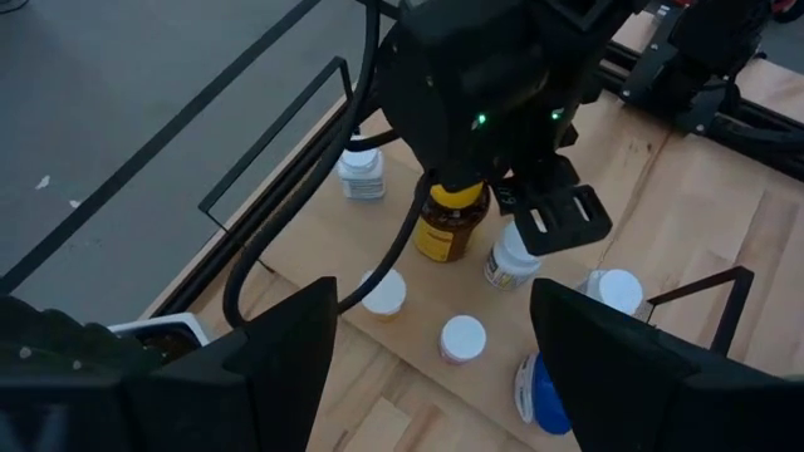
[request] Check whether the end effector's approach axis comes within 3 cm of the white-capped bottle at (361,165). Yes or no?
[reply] No.
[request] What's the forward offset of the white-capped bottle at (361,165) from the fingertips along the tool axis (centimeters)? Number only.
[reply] 32.4
